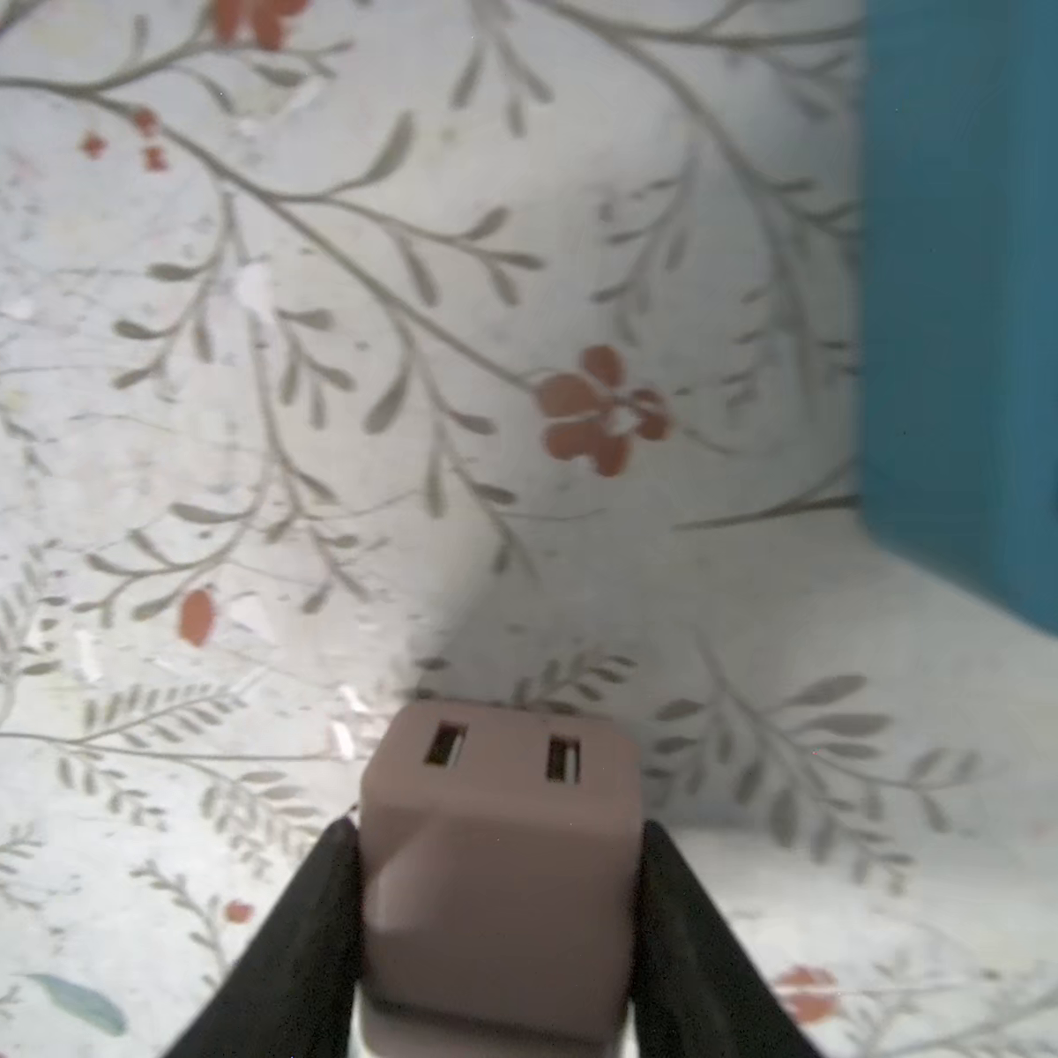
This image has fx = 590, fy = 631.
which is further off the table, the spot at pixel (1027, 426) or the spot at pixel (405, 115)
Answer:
spot at pixel (1027, 426)
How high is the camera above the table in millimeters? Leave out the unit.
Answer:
93
